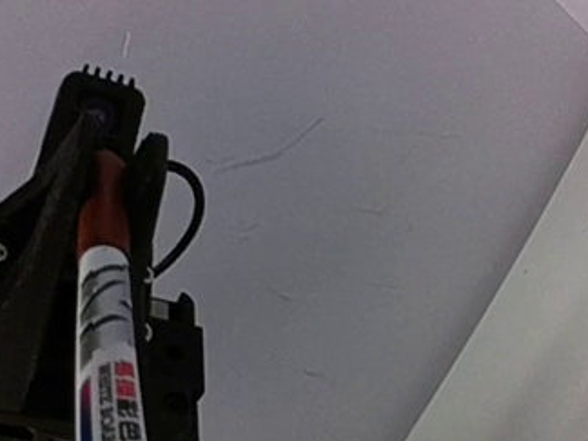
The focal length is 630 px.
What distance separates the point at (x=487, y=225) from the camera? It's 0.655 meters away.
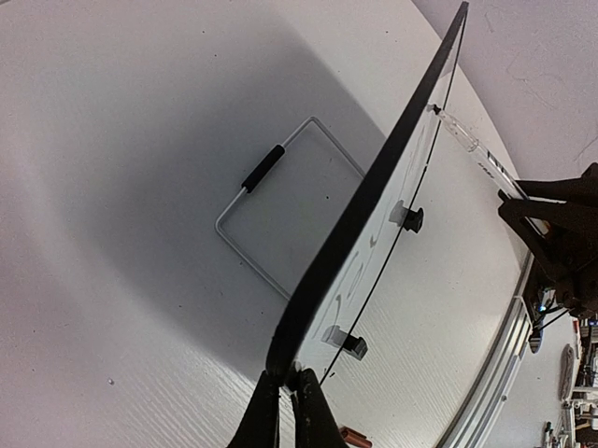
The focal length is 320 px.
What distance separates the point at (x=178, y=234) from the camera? It's 0.231 meters away.
